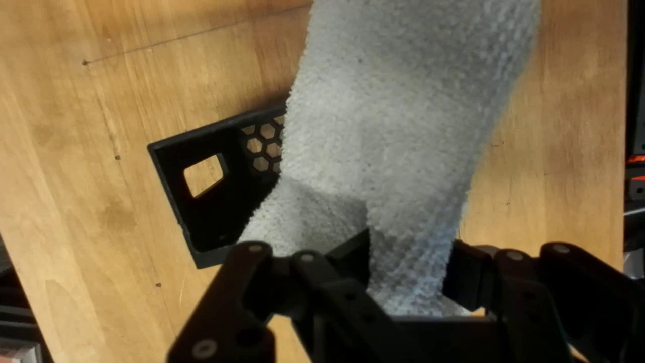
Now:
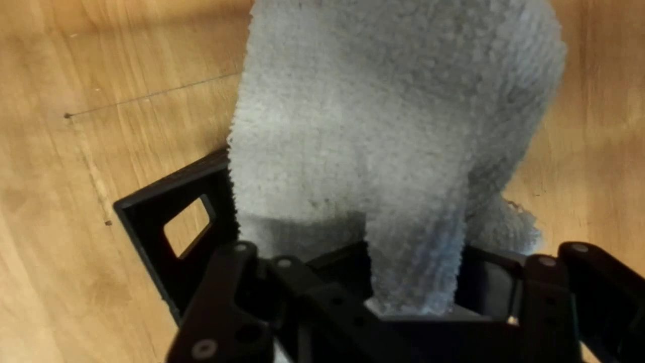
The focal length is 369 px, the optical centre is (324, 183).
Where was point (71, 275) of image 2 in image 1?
[87, 201]
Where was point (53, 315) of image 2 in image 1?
[73, 236]
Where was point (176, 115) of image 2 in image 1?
[173, 63]
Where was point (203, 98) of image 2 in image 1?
[196, 48]
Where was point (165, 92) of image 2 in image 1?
[164, 43]
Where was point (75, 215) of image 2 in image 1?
[91, 149]
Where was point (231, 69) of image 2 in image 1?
[219, 23]
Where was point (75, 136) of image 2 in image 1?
[91, 81]
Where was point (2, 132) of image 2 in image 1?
[33, 76]
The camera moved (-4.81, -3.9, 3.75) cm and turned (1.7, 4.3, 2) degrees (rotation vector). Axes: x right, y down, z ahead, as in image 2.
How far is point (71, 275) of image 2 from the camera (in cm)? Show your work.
In image 1: (87, 201)
Lens distortion: small
With the camera's turn undone = (87, 201) rotated by (-1.7, -4.3, -2) degrees = (46, 222)
Shift in y = 222 - 275 = -53 px
Pixels from centre = 222 - 183 = 39 px
Depth = (focal length · move down - pixels from centre · move ahead) / shift = (369 · (-3.9) - 39 · 3.75) / (-53) = (-1439.1 - 146.25) / (-53) = -1585.35 / (-53) = 29.9 cm
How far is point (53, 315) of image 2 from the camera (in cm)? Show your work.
In image 1: (73, 236)
Lens distortion: small
With the camera's turn undone = (73, 236) rotated by (-1.7, -4.3, -2) degrees = (31, 260)
Shift in y = 260 - 315 = -55 px
Pixels from centre = 260 - 183 = 77 px
Depth = (focal length · move down - pixels from centre · move ahead) / shift = (369 · (-3.9) - 77 · 3.75) / (-55) = (-1439.1 - 288.75) / (-55) = -1727.85 / (-55) = 31.4 cm
